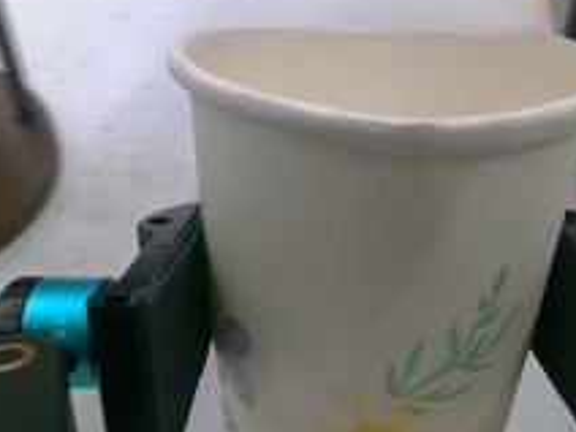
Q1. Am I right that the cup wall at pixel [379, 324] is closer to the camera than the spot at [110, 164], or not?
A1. yes

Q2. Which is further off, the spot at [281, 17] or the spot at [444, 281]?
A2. That's the spot at [281, 17].

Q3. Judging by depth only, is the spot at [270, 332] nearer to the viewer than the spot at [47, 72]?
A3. yes

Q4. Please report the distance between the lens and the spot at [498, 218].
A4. 6.7cm from the camera.

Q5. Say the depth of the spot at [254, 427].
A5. Approximately 9.3cm.

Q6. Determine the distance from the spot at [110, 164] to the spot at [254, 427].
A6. Estimated: 17.3cm.

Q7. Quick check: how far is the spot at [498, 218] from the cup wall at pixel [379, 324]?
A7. Roughly 1.9cm.

